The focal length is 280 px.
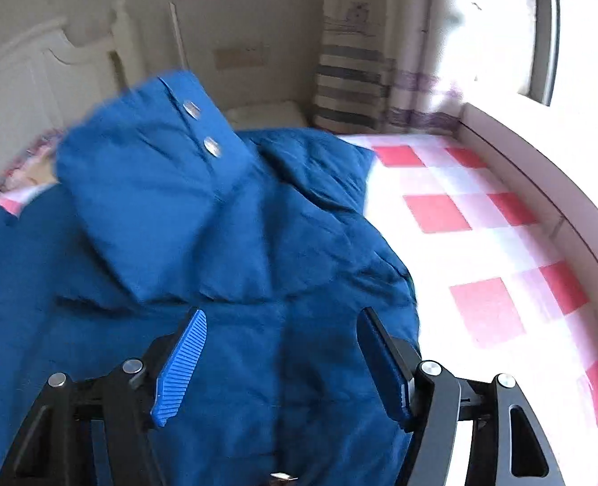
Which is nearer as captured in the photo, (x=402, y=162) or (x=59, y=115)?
(x=402, y=162)

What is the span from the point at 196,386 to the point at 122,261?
85 millimetres

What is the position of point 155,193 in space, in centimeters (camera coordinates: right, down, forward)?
(-9.0, -3.2, 15.6)

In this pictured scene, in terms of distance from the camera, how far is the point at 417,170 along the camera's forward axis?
0.296 metres

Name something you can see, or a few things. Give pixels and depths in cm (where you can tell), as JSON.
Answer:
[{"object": "jacket", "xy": [314, 239], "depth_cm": 17.8}, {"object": "bright window", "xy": [582, 37]}]

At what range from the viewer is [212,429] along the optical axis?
0.332ft

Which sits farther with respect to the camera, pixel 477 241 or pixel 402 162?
pixel 402 162

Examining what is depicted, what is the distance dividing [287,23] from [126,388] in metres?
1.060

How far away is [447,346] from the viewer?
0.149m

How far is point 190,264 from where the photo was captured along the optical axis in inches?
6.47

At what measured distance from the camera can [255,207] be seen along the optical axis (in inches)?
7.72

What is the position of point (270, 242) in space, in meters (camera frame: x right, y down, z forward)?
(-0.018, 0.000, 0.176)

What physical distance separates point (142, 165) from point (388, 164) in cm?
26.2

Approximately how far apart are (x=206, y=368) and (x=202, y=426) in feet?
0.102

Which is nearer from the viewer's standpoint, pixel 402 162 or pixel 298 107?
pixel 402 162

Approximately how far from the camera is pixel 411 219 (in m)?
0.237

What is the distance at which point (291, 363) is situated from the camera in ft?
0.419

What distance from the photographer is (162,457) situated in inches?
3.43
